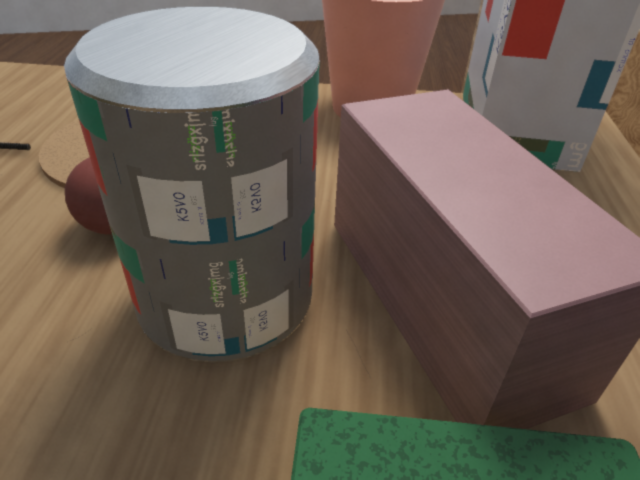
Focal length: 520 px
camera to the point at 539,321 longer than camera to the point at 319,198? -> No
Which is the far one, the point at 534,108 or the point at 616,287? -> The point at 534,108
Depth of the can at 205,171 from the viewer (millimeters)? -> 140 millimeters
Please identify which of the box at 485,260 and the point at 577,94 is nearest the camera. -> The box at 485,260
